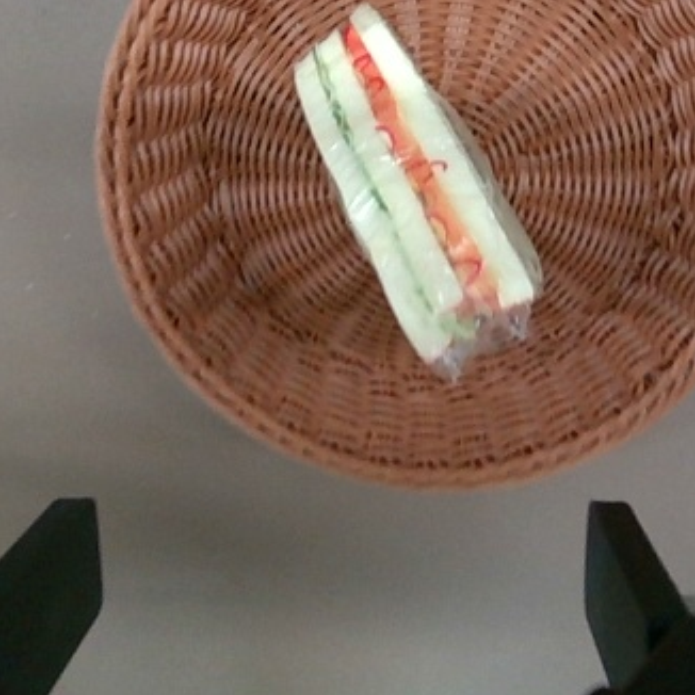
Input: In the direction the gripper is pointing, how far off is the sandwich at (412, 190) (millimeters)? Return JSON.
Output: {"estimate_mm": 157}
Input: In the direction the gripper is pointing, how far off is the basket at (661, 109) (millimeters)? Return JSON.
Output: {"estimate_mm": 228}
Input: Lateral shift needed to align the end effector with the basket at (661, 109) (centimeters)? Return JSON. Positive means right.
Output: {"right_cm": 12.8}
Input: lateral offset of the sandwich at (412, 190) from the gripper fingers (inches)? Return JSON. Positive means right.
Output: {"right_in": 0.5}
